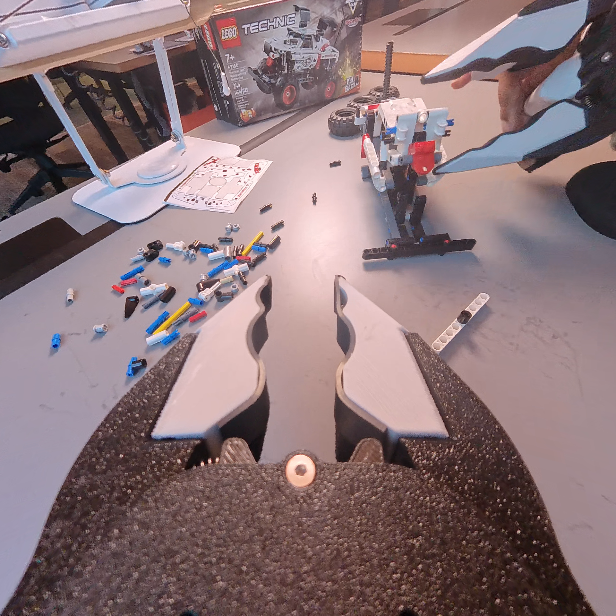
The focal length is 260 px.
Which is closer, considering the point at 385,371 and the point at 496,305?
the point at 385,371

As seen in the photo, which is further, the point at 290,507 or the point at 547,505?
the point at 547,505

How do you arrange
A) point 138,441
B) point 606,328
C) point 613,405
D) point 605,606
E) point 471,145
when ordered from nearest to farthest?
1. point 138,441
2. point 605,606
3. point 613,405
4. point 606,328
5. point 471,145

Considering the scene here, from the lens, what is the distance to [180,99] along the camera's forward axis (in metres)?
1.841

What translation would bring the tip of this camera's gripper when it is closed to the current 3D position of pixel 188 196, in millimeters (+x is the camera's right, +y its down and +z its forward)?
(-159, -134, 192)

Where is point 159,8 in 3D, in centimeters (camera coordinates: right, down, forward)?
(-15.8, -31.8, 27.5)

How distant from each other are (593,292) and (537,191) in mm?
147

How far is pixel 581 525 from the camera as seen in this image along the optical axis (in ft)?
0.427

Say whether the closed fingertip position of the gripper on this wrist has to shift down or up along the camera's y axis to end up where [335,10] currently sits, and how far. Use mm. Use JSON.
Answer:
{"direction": "up", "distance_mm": 477}

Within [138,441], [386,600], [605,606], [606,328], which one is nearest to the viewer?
[386,600]

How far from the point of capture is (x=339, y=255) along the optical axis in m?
0.262

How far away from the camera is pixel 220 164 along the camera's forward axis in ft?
1.279

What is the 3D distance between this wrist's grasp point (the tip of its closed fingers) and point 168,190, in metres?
0.328

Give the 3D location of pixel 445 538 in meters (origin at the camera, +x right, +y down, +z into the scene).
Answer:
(0.023, 0.039, 0.043)

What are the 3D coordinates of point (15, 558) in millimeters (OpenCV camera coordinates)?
(-163, 140, 144)

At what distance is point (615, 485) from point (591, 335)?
9.9 cm

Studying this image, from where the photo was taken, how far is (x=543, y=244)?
243mm

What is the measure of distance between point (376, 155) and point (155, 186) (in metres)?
0.311

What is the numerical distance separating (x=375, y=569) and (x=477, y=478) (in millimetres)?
30

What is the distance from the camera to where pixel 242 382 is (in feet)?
0.249

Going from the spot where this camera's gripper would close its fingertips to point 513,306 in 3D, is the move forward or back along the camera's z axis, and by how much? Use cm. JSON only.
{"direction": "forward", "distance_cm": 5.5}

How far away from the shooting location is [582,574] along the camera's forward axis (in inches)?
4.75

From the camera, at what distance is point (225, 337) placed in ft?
0.305

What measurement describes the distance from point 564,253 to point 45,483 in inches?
17.18

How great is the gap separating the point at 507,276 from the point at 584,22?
175 millimetres

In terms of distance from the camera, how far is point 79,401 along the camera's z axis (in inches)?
7.69

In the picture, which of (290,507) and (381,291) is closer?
(290,507)
